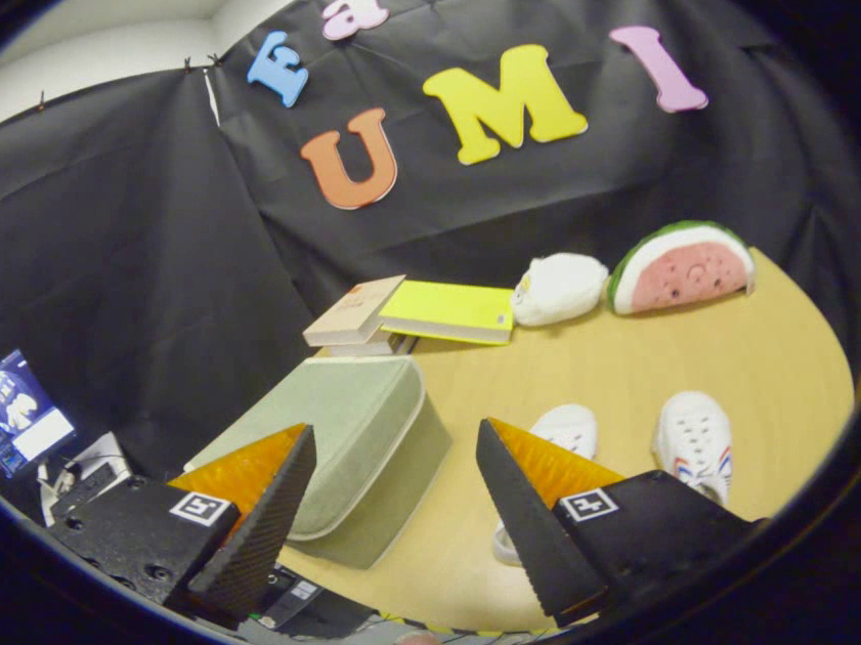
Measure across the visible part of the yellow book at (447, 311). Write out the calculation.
Physical span ~ 24.8 cm
Edge pixels: (384, 306), (512, 317)
Apparent span = sqrt((512 - 384)**2 + (317 - 306)**2) = 128 px
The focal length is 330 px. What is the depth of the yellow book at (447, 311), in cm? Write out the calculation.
Distance = focal length * physical span / apparent span = 330 * 24.8 / 128 = 63.9 cm
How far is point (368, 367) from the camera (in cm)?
37.3
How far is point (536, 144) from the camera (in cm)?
68.9
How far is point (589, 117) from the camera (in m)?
0.595
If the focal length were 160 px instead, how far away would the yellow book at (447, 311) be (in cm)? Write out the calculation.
Distance = focal length * physical span / apparent span = 160 * 24.8 / 128 = 31.0 cm
